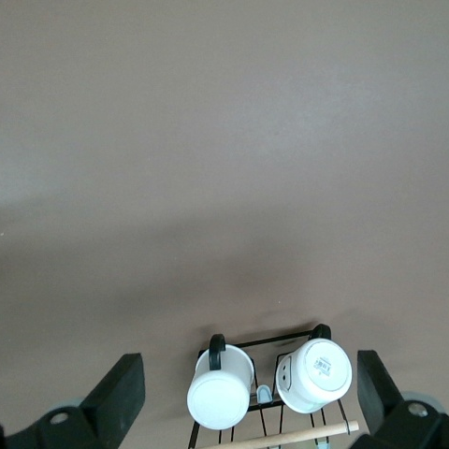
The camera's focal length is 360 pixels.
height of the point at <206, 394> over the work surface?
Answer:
It's 162 mm up.
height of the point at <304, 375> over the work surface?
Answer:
Its height is 160 mm.
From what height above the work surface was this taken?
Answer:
The camera is at 601 mm.
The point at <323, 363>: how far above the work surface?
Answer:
Its height is 149 mm.
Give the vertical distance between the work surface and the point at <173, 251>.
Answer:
Its height is 0 mm.
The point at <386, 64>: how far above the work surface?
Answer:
Its height is 0 mm.
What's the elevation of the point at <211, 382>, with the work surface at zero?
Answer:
Its height is 159 mm.
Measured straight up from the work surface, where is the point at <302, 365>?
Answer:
It's 153 mm up.
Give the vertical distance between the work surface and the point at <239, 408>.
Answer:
Its height is 163 mm.
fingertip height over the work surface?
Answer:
The tips are 450 mm up.
